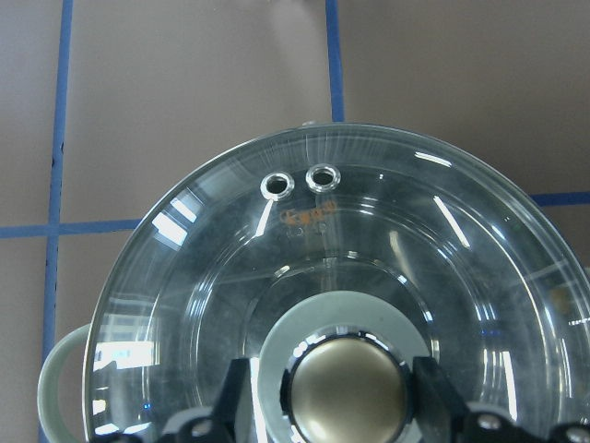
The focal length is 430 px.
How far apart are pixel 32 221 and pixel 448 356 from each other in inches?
13.45

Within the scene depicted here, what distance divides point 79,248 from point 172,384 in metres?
0.199

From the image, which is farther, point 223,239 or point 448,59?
point 448,59

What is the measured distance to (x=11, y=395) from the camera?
0.335 meters

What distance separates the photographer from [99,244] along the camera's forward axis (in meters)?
0.353

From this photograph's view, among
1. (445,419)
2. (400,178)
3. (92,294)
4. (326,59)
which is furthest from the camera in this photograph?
(326,59)

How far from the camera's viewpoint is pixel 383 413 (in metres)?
0.143

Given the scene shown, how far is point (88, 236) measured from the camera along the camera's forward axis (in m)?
0.354

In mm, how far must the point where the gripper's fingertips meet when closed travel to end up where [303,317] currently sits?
25

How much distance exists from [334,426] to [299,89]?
11.32 inches

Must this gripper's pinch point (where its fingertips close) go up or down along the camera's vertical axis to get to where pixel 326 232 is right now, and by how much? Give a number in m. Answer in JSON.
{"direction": "up", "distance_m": 0.053}

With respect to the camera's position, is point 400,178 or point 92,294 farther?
point 92,294

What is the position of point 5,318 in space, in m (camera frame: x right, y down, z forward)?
(-0.241, 0.082, 0.346)

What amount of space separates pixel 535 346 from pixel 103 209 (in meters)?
0.324

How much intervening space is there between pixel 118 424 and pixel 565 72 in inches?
16.06

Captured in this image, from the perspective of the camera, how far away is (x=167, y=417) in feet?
0.662

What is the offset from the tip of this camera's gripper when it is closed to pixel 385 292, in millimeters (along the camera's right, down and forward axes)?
(32, -23, 54)

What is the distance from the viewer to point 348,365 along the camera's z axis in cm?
14.7

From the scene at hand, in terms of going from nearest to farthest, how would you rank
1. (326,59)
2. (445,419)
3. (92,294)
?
(445,419) < (92,294) < (326,59)

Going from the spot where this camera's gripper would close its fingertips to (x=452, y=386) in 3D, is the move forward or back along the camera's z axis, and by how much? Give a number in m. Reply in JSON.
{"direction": "back", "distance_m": 0.031}

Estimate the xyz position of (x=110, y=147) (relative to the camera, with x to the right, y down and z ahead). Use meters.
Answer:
(-0.164, -0.062, 0.366)

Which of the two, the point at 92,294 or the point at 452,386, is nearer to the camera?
the point at 452,386

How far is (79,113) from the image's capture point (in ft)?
1.225

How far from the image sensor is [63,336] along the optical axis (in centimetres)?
34.1

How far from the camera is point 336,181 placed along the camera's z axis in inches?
8.46

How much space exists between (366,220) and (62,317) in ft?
0.890

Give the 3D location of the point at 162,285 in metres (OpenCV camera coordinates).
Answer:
(-0.067, 0.033, 0.208)
